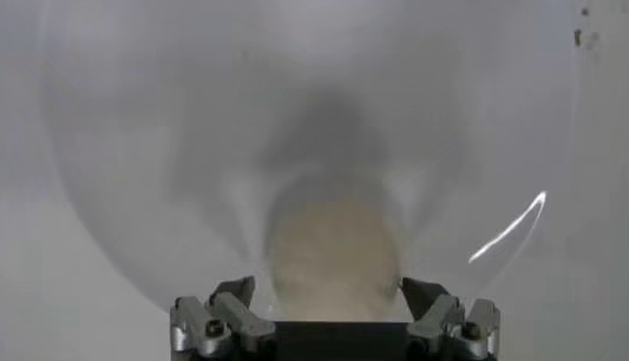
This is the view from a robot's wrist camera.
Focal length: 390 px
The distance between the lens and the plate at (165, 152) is 0.24 m.
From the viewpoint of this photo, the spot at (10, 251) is 0.23 m away.
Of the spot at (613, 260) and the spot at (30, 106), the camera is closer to the spot at (30, 106).
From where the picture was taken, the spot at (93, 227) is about 0.24 m away.
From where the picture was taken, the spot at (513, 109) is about 0.27 m away.
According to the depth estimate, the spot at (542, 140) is 0.27 m from the camera.
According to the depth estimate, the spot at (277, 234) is 0.26 m from the camera.
